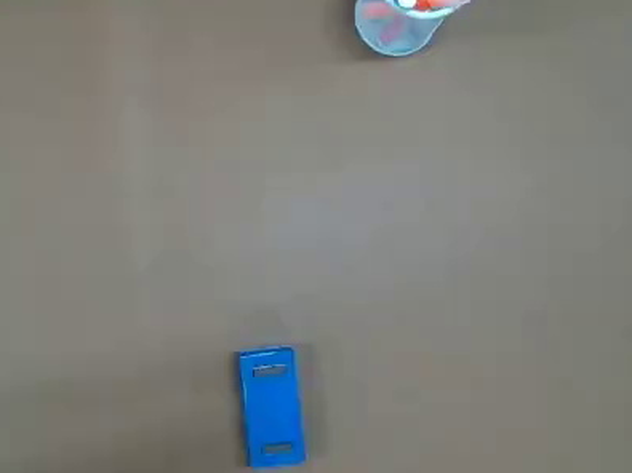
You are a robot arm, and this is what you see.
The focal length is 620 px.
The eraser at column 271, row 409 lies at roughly 22.0 inches from the camera.
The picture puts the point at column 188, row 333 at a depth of 23.2 inches.
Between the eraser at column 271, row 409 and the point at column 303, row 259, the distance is 5.8 inches.
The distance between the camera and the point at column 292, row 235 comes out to 23.9 inches.
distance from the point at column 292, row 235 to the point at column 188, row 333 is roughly 5.5 inches
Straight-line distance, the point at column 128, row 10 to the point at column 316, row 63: 7.5 inches.
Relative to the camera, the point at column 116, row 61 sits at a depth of 23.8 inches.
